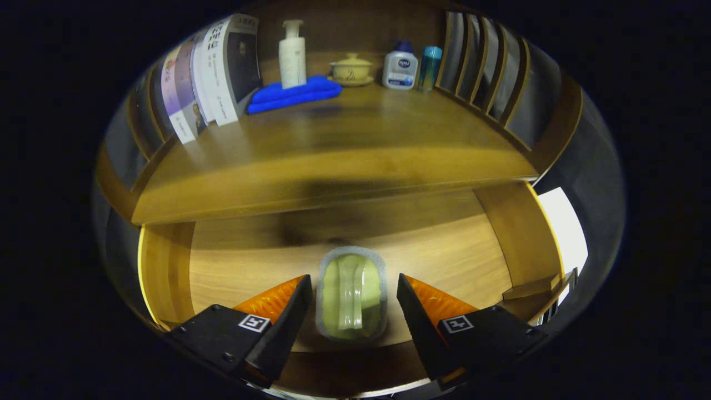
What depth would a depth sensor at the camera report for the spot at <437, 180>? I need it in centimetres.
From where the picture was taken, the spot at <437, 180> is about 14.7 centimetres away.
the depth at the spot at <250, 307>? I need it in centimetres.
The spot at <250, 307> is at a depth of 8.2 centimetres.
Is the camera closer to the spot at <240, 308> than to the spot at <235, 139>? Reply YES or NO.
YES.
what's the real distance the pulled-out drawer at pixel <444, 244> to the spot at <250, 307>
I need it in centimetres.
In the real scene, the pulled-out drawer at pixel <444, 244> and the spot at <250, 307> are separated by 23.2 centimetres, point to point.
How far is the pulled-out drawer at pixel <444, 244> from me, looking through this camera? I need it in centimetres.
From the lens, the pulled-out drawer at pixel <444, 244> is about 22.3 centimetres away.
